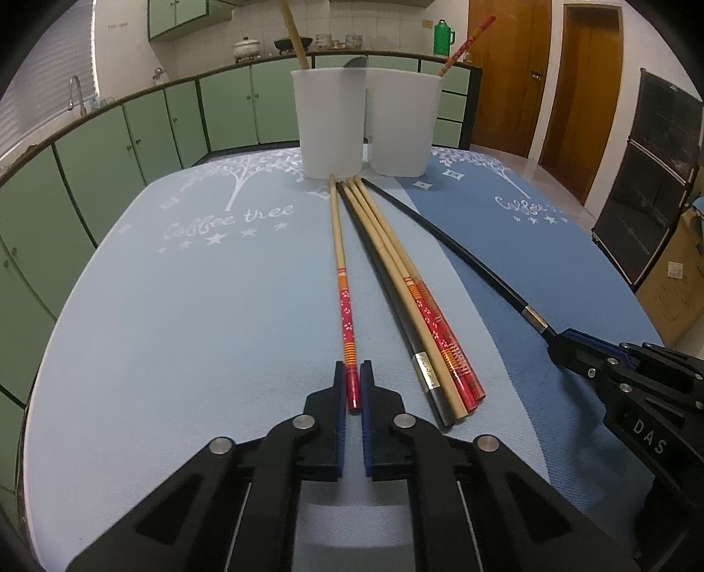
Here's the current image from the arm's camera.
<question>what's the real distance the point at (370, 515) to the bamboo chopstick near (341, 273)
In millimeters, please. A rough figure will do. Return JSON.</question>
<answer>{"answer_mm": 135}</answer>
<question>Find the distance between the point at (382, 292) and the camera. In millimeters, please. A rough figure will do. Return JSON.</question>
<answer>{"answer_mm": 163}</answer>
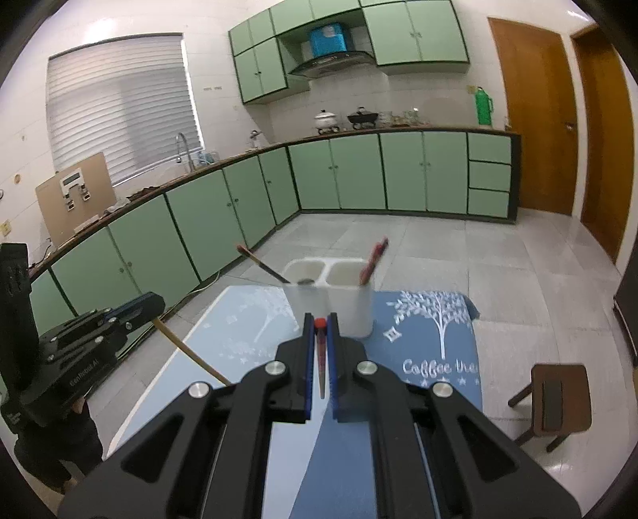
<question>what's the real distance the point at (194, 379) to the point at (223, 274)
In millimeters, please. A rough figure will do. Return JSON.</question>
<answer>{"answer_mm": 1478}</answer>
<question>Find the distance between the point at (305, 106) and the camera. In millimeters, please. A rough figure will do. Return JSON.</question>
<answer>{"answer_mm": 2419}</answer>
